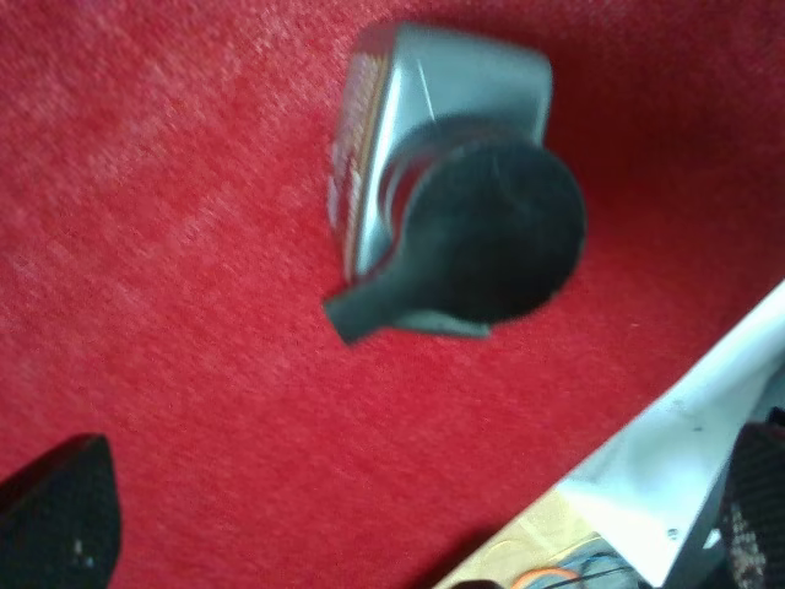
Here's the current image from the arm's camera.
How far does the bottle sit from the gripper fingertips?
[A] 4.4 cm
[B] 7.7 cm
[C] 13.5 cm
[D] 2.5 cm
A
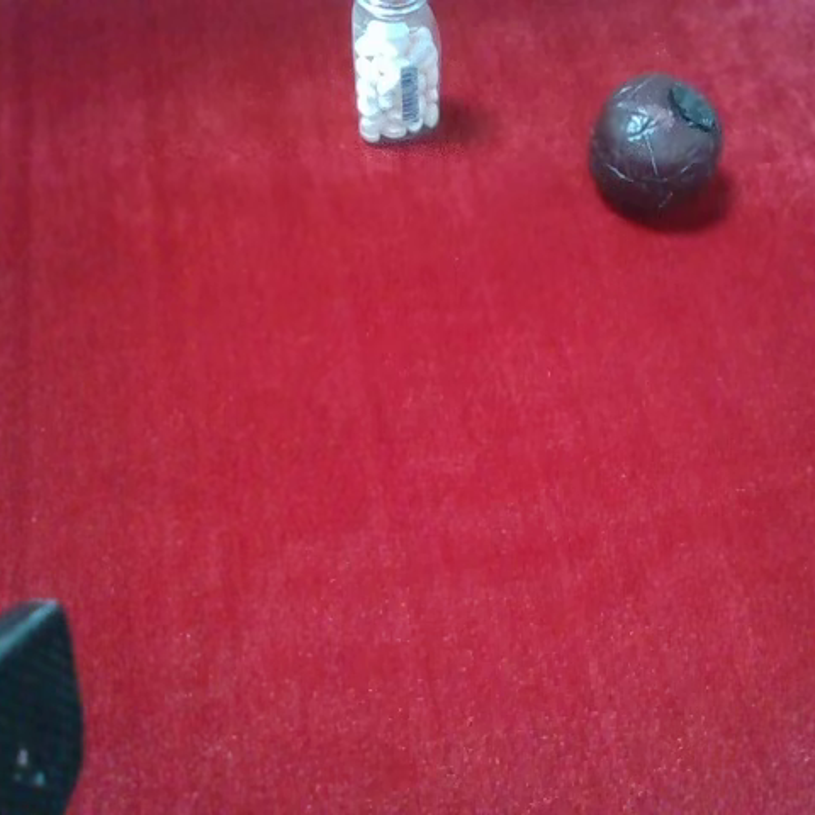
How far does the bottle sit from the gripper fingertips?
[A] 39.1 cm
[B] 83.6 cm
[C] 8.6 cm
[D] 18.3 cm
A
